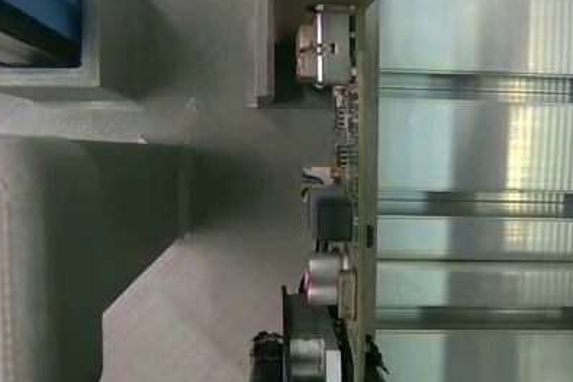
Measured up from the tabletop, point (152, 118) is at 0.000 metres.
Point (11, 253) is 0.141 metres above the tabletop.
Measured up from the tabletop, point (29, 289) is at 0.140 metres.
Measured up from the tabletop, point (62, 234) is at 0.136 metres.
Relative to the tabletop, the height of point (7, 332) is 0.141 metres.
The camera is 0.189 metres above the tabletop.
